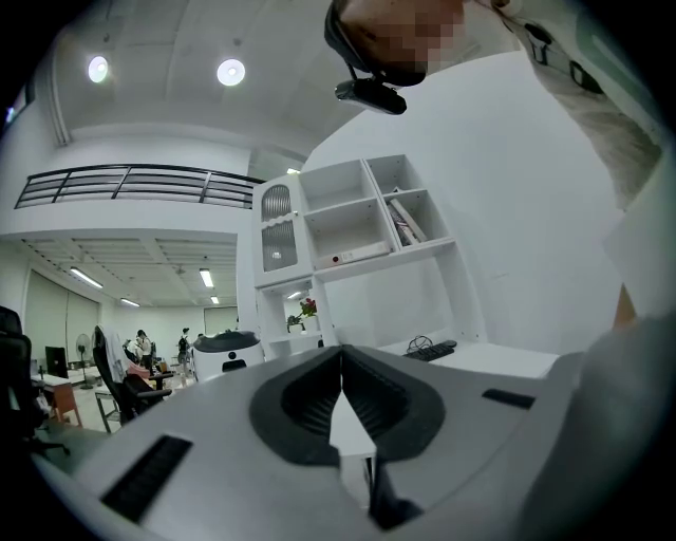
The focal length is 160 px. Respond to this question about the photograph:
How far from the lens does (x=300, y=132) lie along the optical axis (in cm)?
336.7

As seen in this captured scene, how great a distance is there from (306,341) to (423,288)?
3.422 ft

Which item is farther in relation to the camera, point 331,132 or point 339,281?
point 331,132

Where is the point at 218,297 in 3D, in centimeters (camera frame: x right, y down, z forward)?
(-377.5, 83.6, 418.1)

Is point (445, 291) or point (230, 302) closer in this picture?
point (445, 291)

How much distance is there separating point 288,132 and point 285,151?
2.164ft

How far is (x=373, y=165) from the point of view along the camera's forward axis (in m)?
0.873

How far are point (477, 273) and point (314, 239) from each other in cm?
93.4

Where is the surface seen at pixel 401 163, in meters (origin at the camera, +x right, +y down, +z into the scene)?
(0.398, -0.693, 0.873)

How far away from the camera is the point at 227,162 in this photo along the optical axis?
2389mm

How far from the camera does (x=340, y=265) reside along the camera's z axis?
0.692 meters

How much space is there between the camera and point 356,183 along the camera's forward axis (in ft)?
3.348

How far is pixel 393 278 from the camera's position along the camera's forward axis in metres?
1.192

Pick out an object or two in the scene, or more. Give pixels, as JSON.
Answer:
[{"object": "white desk", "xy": [498, 362]}]

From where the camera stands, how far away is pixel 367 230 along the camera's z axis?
0.966 m

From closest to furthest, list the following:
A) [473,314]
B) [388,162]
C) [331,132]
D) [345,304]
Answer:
[473,314]
[388,162]
[345,304]
[331,132]

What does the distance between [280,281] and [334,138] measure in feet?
7.164

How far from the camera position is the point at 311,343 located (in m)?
1.334
